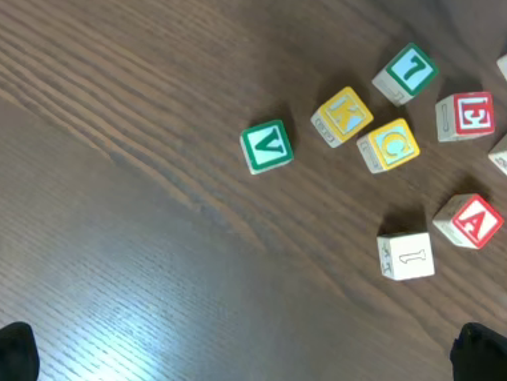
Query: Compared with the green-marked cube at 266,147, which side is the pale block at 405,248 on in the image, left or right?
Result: right
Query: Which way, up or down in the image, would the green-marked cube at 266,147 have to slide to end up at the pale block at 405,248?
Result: down
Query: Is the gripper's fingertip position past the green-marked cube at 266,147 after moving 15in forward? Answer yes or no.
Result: yes
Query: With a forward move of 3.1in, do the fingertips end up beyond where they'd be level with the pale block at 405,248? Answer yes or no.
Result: no
